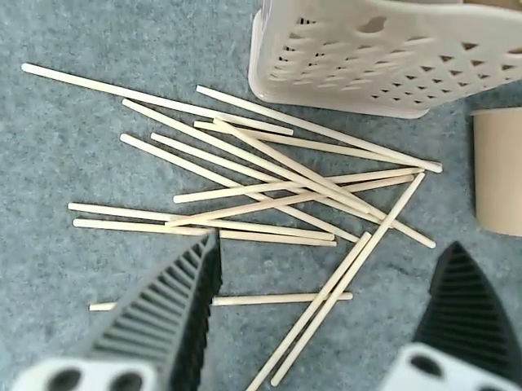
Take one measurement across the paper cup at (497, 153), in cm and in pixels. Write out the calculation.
True span ≈ 8.2 cm
Edge pixels: (497, 109), (497, 232)
Span in pixels = 232 - 109 = 123 px
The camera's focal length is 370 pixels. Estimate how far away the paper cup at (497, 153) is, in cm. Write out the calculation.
Distance = focal length * true span / span in pixels = 370 * 8.2 / 123 = 24.7 cm
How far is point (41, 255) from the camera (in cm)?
25.0
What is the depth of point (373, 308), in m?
0.27
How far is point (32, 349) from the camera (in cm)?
25.7
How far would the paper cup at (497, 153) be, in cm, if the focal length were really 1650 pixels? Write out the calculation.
Distance = focal length * true span / span in pixels = 1650 * 8.2 / 123 = 110.0 cm
